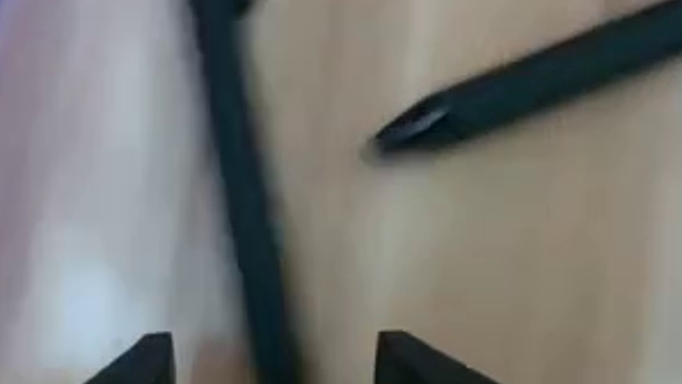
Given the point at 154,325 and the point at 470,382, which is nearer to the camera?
the point at 470,382

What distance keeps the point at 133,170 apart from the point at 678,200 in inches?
3.56

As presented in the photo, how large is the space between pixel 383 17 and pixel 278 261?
47mm

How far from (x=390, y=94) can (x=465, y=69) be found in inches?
0.53

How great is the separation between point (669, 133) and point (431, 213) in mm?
41

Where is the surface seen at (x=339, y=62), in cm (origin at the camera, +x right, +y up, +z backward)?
(-0.1, 2.2, -13.3)

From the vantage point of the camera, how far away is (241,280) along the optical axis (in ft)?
0.40

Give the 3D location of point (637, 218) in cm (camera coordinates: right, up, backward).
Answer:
(4.7, -0.5, -12.9)

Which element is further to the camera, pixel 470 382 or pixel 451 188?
pixel 451 188

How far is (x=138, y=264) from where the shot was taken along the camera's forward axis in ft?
0.41

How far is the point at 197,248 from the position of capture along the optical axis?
0.410 ft

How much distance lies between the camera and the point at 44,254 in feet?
0.41

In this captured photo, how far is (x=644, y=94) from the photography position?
13.4cm

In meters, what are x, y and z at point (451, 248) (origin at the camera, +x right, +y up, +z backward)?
(0.018, -0.009, -0.127)

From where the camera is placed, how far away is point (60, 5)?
0.435ft

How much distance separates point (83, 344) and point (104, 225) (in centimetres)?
2.1

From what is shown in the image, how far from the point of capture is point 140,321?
122mm

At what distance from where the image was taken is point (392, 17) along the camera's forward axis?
0.14m

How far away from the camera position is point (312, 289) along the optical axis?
12.4 centimetres

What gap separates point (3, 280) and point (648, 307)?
10.8cm
